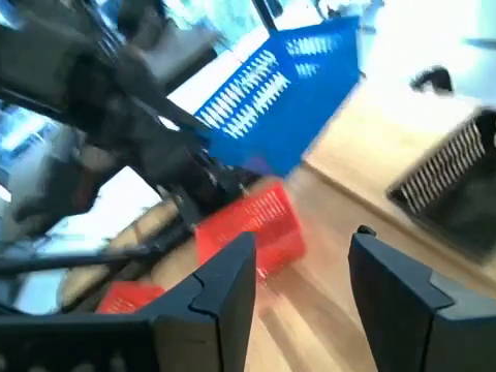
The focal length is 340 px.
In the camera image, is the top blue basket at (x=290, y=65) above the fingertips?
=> yes
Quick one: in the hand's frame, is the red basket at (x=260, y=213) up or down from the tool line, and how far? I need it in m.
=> down: 0.163
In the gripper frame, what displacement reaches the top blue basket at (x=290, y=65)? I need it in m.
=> right: 0.006, up: 0.051, forward: 0.261
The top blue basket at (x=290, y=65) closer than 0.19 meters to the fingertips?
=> no
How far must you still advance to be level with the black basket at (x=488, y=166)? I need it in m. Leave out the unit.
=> 0.264
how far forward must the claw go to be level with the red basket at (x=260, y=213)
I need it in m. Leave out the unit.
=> 0.371
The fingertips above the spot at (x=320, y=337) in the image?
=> yes
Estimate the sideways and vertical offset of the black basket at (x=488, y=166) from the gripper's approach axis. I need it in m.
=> right: 0.230, down: 0.055
